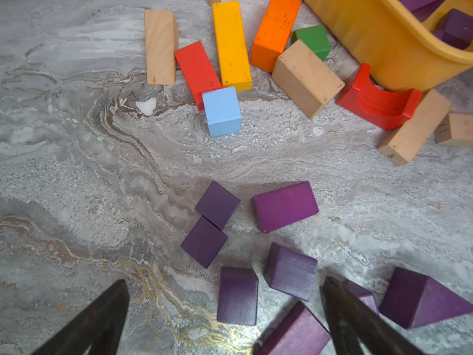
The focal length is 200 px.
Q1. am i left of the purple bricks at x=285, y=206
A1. Yes

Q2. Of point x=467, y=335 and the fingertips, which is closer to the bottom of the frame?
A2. Point x=467, y=335

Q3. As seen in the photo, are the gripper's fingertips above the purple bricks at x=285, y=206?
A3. No

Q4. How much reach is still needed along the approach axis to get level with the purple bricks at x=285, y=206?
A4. Approx. 7.9 centimeters

